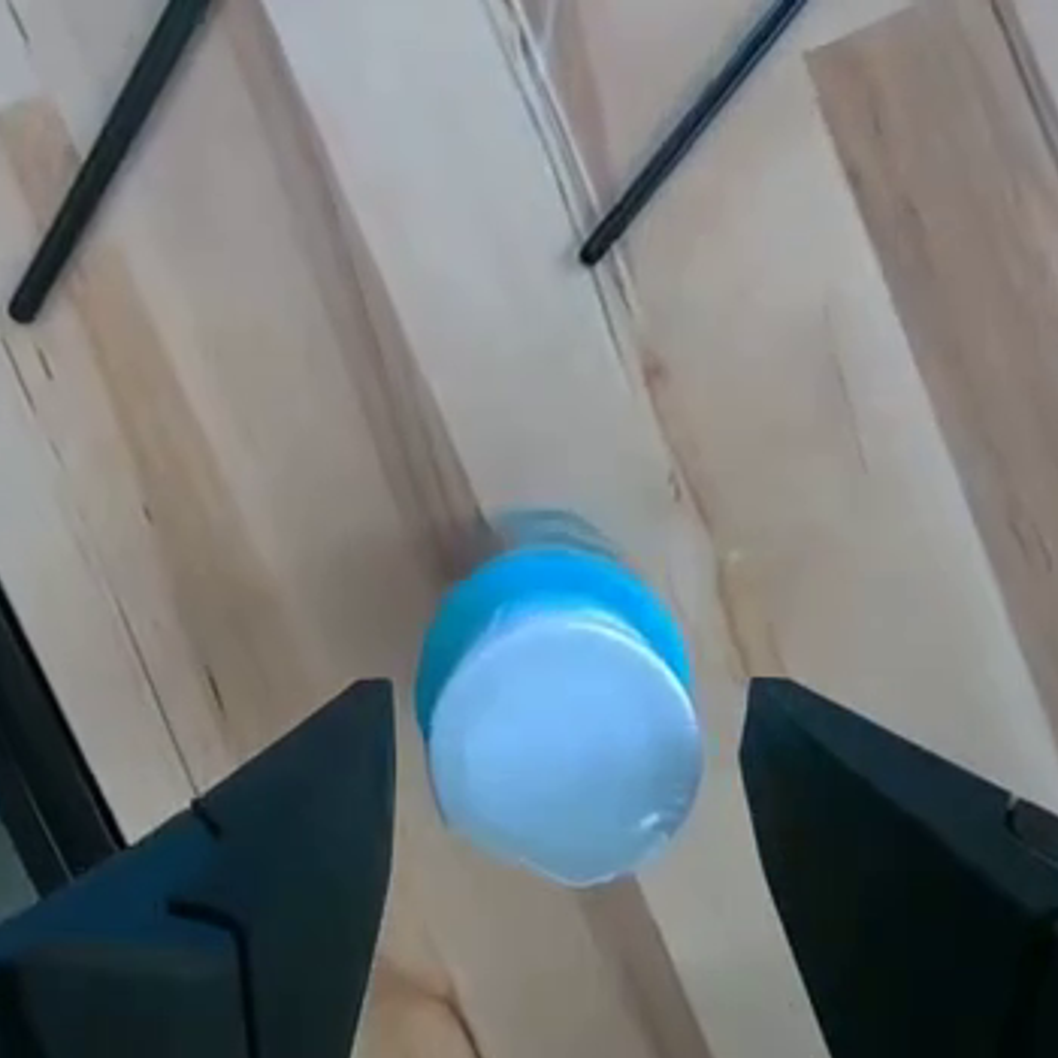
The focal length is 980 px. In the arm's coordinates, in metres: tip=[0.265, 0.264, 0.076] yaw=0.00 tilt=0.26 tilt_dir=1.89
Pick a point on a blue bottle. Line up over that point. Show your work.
Blue bottle: at (551, 693)
Spot straight below the gripper: (585, 709)
Gap right in the picture ≈ -0.004 m
Gap up in the picture ≈ 0.005 m
Picture right, in the arm's axes = (cos(yaw), sin(yaw)) = (cos(0.00), sin(0.00)) = (1.000, 0.000)
Picture up, in the arm's axes = (-sin(yaw), cos(yaw)) = (0.000, 1.000)
Move = gap right * picture right + gap up * picture up = -0.004 * (1.000, 0.000) + 0.005 * (0.000, 1.000) = (-0.004, 0.005) m
Target = tip + move = (0.265, 0.264) + (-0.004, 0.005) = (0.261, 0.269) m
Length of the move = sqrt((-0.004)^2 + 0.005^2) = 0.006 m
Lined up before the move (within 0.02 m)? 0.006 < 0.02, so yes
